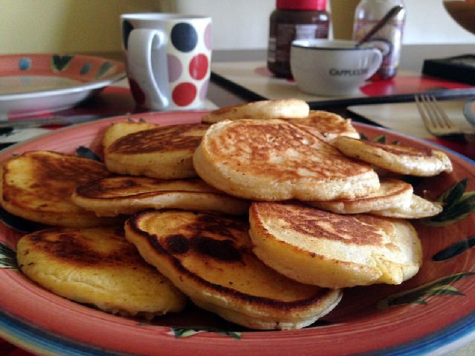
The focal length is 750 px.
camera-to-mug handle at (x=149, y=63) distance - 29.2 in.
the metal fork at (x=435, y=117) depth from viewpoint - 29.1 in.
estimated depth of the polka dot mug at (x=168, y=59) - 29.7 in.
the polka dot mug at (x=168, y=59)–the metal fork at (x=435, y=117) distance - 10.7 in.
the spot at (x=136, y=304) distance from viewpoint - 18.0 in.
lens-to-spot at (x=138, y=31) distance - 28.9 in.
